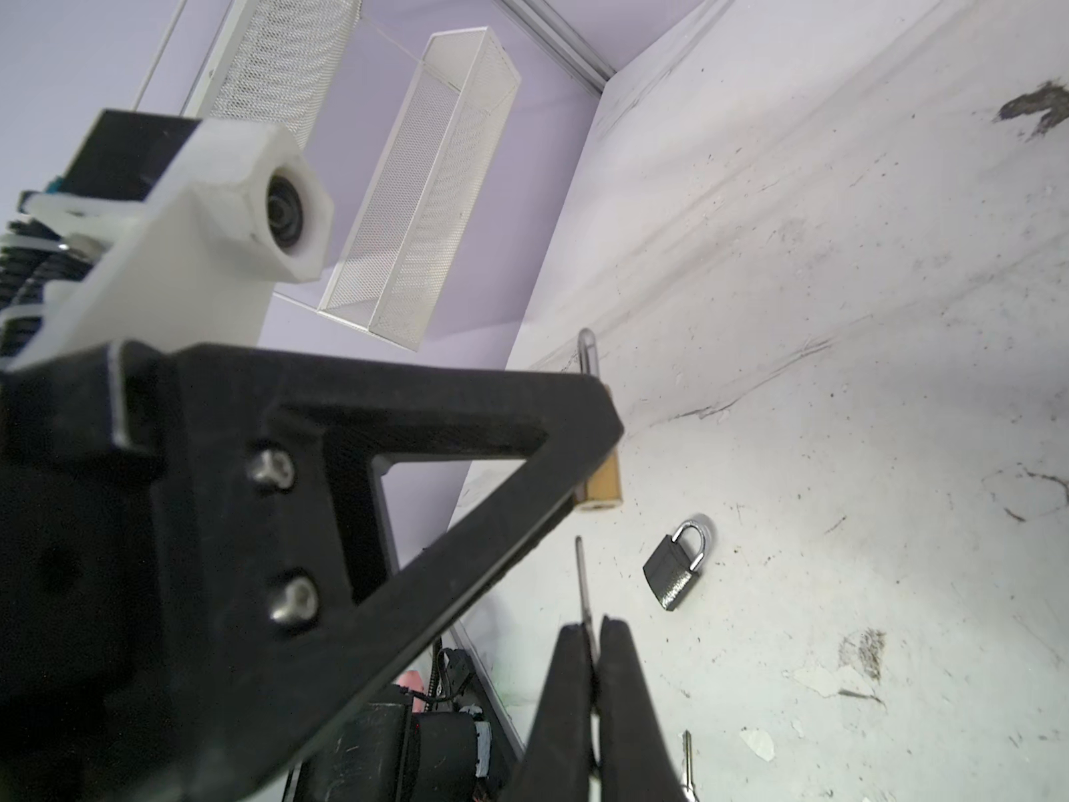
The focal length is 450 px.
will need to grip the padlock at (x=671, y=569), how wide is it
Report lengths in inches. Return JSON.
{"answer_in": 1.2}

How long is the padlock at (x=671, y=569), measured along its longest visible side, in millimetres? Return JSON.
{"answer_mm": 52}

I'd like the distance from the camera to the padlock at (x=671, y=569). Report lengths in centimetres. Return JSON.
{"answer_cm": 27.7}

